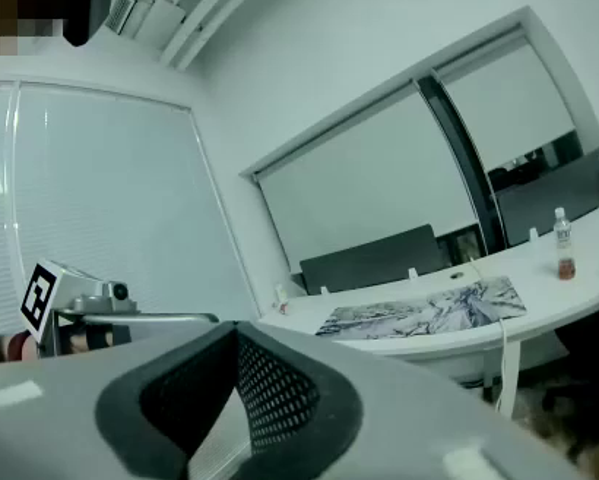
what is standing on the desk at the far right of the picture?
a clear bottle with some reddish-brown contents

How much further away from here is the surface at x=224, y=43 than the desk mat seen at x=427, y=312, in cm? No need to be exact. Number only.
50

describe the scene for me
A wide-angle view of an office-like room, with dark gripper fingers in the foreground. A white desk with a grey and white patterned mat and a clear bottle stands by a wall with windows covered by pale blinds. A white piece with a black and white marker shows on the left.

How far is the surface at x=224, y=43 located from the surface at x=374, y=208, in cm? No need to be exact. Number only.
173

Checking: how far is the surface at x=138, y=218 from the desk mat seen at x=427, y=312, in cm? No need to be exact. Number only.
131

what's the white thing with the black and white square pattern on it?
It's a white block or panel carrying a printed fiducial-style marker.

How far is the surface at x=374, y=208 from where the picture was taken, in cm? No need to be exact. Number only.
135

